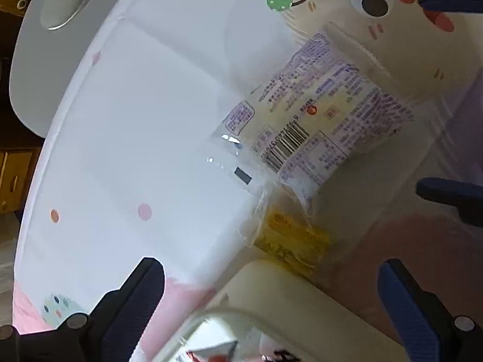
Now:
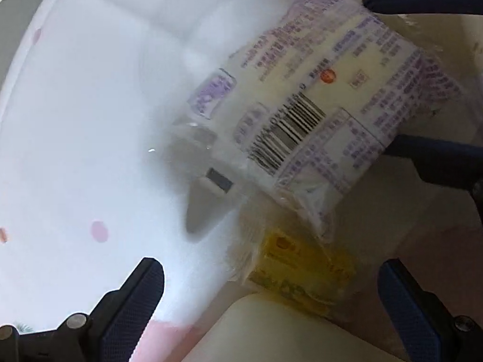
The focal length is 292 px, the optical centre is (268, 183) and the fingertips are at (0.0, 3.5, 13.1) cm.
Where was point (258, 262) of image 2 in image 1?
[261, 231]
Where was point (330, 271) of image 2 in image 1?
[312, 240]
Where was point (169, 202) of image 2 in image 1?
[204, 190]
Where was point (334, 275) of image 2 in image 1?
[315, 243]
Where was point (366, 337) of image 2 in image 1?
[345, 303]
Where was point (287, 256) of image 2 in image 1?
[281, 228]
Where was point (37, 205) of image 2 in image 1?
[91, 191]
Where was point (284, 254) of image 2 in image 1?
[279, 226]
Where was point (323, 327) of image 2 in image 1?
[310, 290]
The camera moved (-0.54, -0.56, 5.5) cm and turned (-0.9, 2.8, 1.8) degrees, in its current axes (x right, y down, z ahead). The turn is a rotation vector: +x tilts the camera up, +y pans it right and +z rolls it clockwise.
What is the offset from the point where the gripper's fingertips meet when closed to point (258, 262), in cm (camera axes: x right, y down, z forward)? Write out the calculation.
Match in image 1: (261, 231)
Lens distortion: small
Corrected for the turn = (261, 231) rotated by (0.9, -2.8, -1.8) degrees = (248, 227)
Parallax in y = 227 - 262 = -35 px
Pixels from centre = 227 - 183 = 44 px
Depth = (focal length * move down - pixels from centre * move ahead) / parallax = (292 * (-0.56) - 44 * 5.5) / (-35) = (-163.52 - 242) / (-35) = -405.52 / (-35) = 11.6 cm
Right of the camera = (x - centre x) * depth / focal length = (258 - 268) * 11.6 / 292 = -0.4 cm
Down from the camera = (y - centre y) * depth / focal length = (262 - 183) * 11.6 / 292 = 3.1 cm
From the fingertips = (right, down, depth) - fingertips = (-0.4, 3.1, 11.6) - (0.0, 3.5, 13.1) = (-0.4, -0.4, -1.5) cm
Between the fingers? yes
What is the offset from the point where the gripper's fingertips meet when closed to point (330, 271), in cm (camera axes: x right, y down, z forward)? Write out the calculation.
Match in image 1: (312, 240)
Lens distortion: small
Corrected for the turn = (312, 240) rotated by (0.9, -2.8, -1.8) degrees = (299, 234)
Parallax in y = 234 - 271 = -37 px
Pixels from centre = 234 - 183 = 51 px
Depth = (focal length * move down - pixels from centre * move ahead) / parallax = (292 * (-0.56) - 51 * 5.5) / (-37) = (-163.52 - 280.5) / (-37) = -444.02 / (-37) = 12.0 cm
Right of the camera: about 2.7 cm
Down from the camera: about 3.8 cm
From the fingertips = (right, down, depth) - fingertips = (2.7, 3.8, 12.0) - (0.0, 3.5, 13.1) = (2.7, 0.3, -1.1) cm
Between the fingers? maybe
